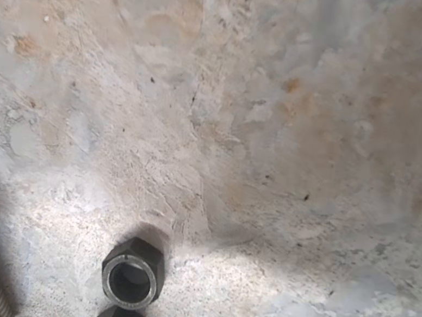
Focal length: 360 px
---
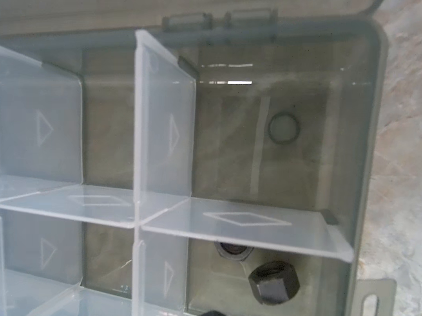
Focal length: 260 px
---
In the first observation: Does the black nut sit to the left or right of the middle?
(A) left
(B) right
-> A
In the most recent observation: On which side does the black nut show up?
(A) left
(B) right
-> B
